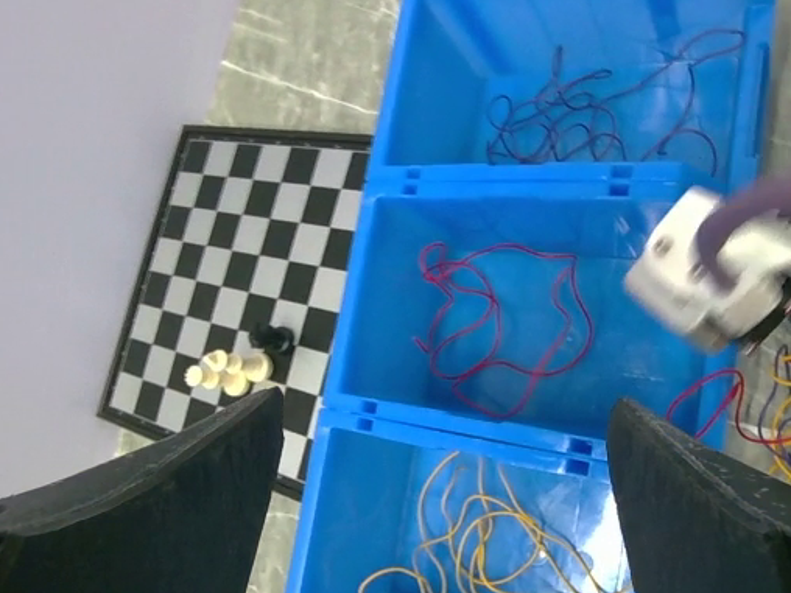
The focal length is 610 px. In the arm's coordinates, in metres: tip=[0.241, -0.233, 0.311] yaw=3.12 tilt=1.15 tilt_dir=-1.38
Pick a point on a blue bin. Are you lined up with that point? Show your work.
Blue bin: pixel (481, 30)
Going straight down, the gripper lands at: (645, 452)
Offset right in the picture ~ -0.093 m
Offset up in the picture ~ 0.307 m
Picture right, in the arm's axes = (cos(yaw), sin(yaw)) = (cos(3.12), sin(3.12)) = (-1.000, 0.022)
Picture up, in the arm's axes = (-sin(yaw), cos(yaw)) = (-0.022, -1.000)
Move = offset right * picture right + offset up * picture up = -0.093 * (-1.000, 0.022) + 0.307 * (-0.022, -1.000) = (0.086, -0.309) m
New position = tip + move = (0.241, -0.233) + (0.086, -0.309) = (0.327, -0.542) m
Length of the move = sqrt(0.086**2 + (-0.309)**2) = 0.321 m
Lined up (within 0.02 m)? 0.321 >= 0.02, so no
